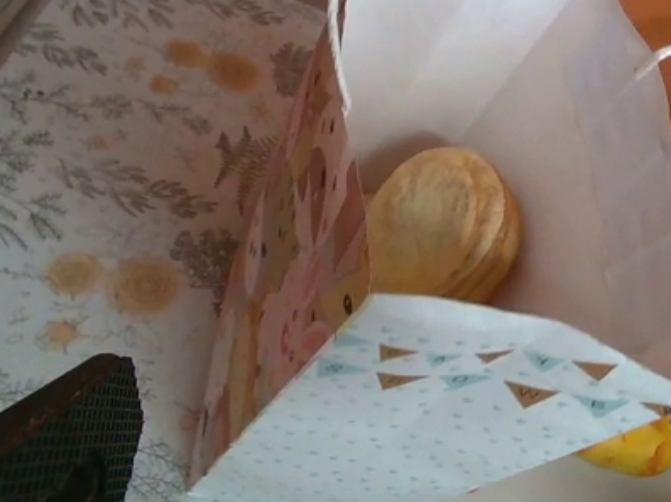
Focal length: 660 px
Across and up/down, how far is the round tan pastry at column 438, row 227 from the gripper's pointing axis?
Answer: Right 0.7 in, down 4.1 in.
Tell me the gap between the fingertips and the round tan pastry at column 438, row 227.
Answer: Approx. 9.2 in.
